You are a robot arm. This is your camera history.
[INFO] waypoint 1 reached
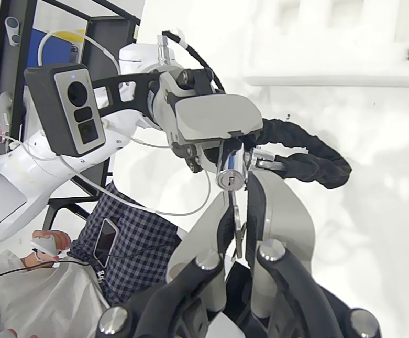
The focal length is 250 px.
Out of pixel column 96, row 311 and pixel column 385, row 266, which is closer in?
pixel column 385, row 266

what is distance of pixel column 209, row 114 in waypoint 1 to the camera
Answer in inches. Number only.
7.0

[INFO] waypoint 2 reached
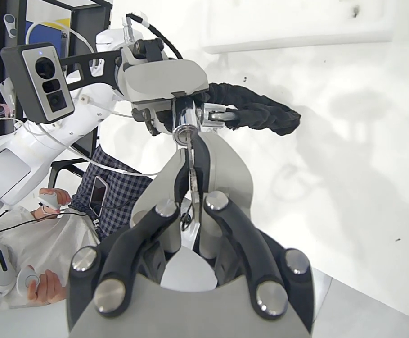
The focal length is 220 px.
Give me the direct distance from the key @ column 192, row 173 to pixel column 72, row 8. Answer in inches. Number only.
56.4

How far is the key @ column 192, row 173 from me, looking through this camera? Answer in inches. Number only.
4.5

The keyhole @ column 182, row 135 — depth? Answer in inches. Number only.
5.7

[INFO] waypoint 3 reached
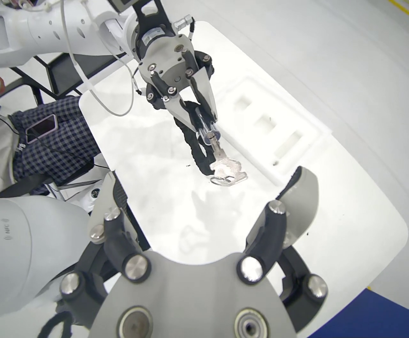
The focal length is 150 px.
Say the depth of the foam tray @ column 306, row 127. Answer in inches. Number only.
16.3

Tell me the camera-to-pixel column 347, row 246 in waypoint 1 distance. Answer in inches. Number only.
13.9

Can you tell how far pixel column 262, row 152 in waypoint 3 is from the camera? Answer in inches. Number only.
16.2

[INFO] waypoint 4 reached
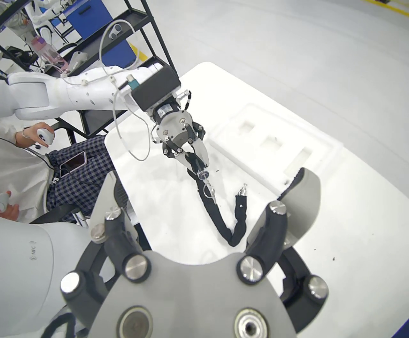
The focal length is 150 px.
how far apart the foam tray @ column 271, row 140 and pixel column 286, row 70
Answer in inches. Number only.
49.6

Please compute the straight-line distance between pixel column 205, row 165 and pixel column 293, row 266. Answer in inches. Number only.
7.7

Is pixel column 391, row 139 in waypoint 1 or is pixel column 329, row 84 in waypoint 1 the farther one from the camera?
pixel column 329, row 84 in waypoint 1

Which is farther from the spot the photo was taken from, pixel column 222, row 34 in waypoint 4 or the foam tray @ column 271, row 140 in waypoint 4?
pixel column 222, row 34 in waypoint 4

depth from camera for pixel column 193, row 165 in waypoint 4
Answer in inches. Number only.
10.7

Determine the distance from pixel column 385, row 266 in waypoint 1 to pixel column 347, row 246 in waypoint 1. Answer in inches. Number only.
2.4

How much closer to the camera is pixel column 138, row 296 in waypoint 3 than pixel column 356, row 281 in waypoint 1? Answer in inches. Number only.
11.5

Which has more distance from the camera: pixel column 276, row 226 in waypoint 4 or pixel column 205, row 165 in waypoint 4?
pixel column 205, row 165 in waypoint 4

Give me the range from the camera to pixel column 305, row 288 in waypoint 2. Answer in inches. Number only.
2.6

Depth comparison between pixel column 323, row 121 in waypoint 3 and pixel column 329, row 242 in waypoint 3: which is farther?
pixel column 323, row 121 in waypoint 3

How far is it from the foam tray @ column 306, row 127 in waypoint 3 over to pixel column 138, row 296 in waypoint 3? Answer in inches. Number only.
19.9

